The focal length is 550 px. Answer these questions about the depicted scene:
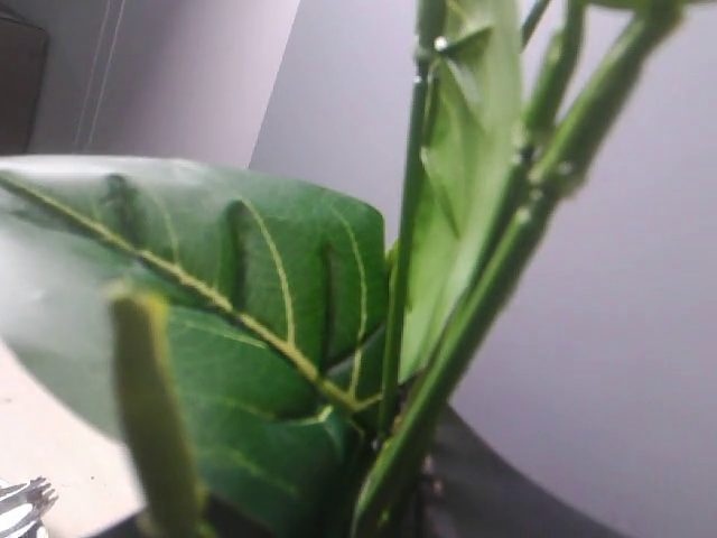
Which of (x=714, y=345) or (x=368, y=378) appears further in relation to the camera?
(x=714, y=345)

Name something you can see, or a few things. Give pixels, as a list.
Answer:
- flower [225,303]

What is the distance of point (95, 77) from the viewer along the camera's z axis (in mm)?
1461

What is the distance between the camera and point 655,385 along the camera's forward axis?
0.63 meters

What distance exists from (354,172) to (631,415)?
19.70 inches

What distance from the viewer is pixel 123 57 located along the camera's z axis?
138.7 centimetres

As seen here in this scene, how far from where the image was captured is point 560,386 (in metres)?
0.68

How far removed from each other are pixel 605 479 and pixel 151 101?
1194 mm

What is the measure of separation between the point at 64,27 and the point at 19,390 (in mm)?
1400

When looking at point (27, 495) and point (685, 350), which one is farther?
point (685, 350)

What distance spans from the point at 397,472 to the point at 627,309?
64.6 centimetres

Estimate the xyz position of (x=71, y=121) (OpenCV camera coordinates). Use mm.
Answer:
(-785, -342, 1530)

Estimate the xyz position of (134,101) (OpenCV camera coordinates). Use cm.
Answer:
(-54.2, -35.3, 135.8)

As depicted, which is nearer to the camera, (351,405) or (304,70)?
(351,405)

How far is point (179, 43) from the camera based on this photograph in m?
1.26

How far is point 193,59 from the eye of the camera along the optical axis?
1237 mm

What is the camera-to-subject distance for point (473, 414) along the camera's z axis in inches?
29.53

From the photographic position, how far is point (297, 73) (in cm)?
94.3
